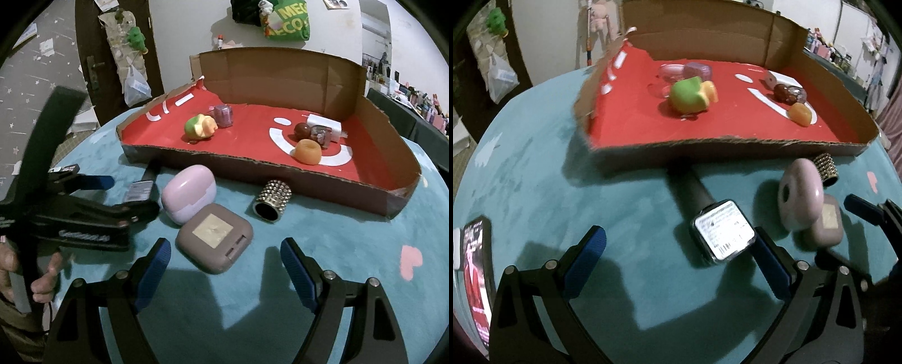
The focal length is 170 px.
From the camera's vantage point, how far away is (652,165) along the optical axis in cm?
13.1

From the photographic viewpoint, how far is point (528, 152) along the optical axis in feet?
0.492

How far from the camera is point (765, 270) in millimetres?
79

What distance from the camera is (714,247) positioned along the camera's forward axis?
0.089 metres

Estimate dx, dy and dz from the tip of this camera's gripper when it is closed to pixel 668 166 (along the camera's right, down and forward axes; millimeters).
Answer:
(-6, -44, 7)

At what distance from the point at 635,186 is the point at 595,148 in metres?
0.044

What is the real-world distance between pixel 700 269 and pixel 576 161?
14.0 cm

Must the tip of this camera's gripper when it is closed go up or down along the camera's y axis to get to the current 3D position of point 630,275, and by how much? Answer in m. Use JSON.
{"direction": "down", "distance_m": 0.027}

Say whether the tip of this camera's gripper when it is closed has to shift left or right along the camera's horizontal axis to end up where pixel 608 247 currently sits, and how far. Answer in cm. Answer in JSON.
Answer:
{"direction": "left", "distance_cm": 4.5}

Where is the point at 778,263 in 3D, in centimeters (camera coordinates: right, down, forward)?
(5.1, 4.2, 6.7)

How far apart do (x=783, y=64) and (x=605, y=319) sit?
496 millimetres

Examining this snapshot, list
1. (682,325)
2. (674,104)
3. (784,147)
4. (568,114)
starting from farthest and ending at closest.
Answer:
(568,114)
(674,104)
(784,147)
(682,325)

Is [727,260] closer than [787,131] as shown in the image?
Yes

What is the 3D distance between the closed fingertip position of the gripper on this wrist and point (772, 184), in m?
0.089

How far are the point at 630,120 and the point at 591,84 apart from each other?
0.052 m

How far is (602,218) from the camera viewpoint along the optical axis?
0.378ft

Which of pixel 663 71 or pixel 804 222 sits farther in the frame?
pixel 663 71

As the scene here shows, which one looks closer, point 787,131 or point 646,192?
point 646,192

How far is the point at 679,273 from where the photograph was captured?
0.320 ft

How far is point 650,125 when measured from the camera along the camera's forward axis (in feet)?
0.513

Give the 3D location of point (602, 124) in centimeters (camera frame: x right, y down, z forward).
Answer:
(-5.9, -4.3, 12.4)

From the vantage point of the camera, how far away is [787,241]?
108mm

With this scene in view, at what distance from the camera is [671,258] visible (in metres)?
0.103

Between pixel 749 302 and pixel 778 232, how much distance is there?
0.057m

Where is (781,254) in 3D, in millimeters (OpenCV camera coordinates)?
(55, 40, 72)

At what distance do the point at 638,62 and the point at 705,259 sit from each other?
271 mm

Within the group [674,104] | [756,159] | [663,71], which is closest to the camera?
[756,159]
